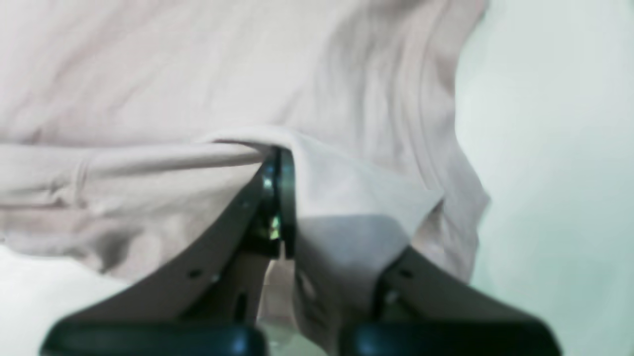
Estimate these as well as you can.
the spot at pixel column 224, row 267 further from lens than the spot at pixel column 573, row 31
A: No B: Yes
A
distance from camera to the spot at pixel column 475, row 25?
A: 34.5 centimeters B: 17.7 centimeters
B
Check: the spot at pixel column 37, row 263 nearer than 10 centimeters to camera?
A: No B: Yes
A
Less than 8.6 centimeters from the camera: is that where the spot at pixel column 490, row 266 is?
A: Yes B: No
B
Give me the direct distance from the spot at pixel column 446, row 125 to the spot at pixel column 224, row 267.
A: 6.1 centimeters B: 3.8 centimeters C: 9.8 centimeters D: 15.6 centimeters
D
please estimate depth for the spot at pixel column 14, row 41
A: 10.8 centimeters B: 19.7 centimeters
B
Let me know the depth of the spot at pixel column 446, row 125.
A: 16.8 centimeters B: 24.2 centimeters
A
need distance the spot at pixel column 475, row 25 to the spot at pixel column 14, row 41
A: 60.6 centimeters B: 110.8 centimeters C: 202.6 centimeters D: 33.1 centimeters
D
